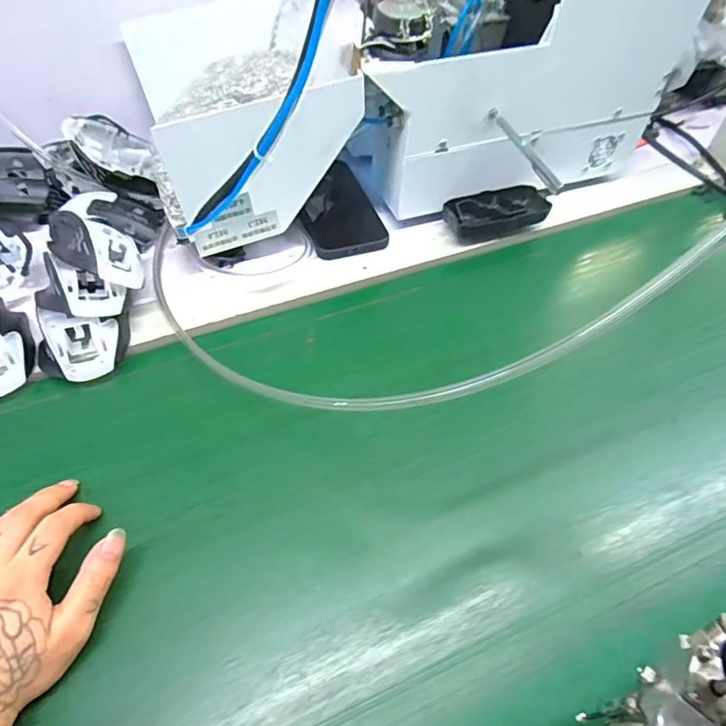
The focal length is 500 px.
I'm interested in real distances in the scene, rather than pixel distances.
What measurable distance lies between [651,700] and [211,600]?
10.27 inches

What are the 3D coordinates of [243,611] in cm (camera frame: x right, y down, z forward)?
(-8.2, 16.9, 31.7)

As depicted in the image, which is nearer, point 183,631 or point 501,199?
point 183,631

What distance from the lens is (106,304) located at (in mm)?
425

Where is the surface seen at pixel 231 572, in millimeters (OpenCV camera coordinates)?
(-94, 150, 336)

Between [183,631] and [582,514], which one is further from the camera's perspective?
[582,514]

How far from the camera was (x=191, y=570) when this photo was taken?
335mm

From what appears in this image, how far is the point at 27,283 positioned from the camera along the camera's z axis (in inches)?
19.03

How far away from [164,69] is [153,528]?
482 millimetres

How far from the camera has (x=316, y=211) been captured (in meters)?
0.726

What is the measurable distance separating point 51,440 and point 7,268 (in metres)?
0.188

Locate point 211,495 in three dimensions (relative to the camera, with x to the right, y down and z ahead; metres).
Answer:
(-0.119, 0.104, 0.374)

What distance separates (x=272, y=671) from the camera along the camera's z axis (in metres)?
0.289

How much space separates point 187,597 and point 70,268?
0.285 m

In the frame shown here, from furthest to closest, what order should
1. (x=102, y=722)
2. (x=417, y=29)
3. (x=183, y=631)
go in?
(x=417, y=29), (x=183, y=631), (x=102, y=722)

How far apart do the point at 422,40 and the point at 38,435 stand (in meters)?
0.454

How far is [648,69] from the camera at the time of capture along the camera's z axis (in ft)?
1.836

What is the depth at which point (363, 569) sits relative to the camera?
1.104ft

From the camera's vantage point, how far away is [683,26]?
1.755ft

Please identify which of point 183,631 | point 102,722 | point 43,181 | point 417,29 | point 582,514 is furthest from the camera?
point 43,181

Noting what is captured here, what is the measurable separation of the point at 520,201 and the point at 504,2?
18.1 centimetres

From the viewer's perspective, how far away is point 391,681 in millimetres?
290

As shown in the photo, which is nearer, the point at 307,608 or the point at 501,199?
the point at 307,608
